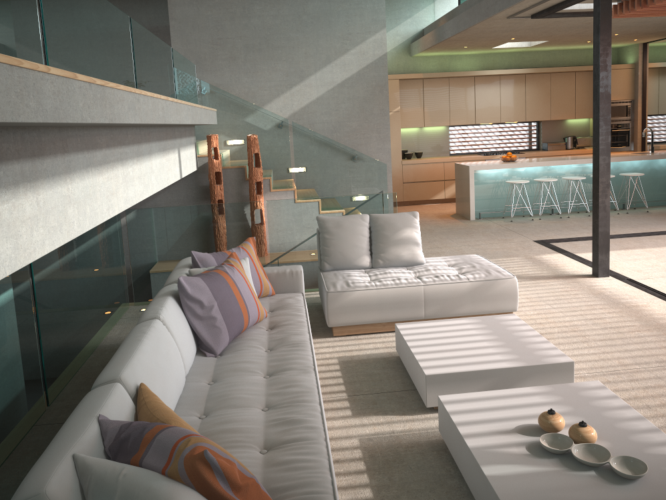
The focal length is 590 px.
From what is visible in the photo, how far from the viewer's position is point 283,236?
6.00m

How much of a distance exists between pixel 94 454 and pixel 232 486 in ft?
1.55

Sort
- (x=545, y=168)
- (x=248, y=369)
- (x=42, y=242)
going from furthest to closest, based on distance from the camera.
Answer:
(x=545, y=168)
(x=248, y=369)
(x=42, y=242)

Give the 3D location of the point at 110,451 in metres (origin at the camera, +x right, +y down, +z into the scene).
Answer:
(-0.73, 0.66, 2.01)

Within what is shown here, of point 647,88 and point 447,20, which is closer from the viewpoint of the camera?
point 447,20

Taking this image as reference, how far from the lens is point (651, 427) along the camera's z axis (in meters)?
2.81

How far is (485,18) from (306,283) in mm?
4233

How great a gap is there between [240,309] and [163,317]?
65 cm

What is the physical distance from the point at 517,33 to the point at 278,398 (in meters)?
7.88

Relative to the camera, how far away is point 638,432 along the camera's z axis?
9.11ft

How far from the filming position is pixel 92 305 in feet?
15.9

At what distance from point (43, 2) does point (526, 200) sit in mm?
8270

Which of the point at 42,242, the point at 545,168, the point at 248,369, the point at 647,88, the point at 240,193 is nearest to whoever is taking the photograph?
the point at 42,242

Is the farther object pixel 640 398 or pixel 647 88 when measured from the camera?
pixel 647 88

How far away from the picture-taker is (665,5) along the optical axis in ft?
19.7

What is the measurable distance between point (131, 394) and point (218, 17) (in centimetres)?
753

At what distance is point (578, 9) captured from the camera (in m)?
7.06

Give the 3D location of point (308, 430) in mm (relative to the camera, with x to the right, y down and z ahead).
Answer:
(-105, 781, 2651)

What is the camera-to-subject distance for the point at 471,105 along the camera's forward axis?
38.1 feet

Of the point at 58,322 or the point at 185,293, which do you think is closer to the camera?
the point at 185,293

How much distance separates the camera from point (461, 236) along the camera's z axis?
8.47 metres

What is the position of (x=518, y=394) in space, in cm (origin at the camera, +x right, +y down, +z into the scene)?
(98, 76, 320)

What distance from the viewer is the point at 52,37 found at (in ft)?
8.56
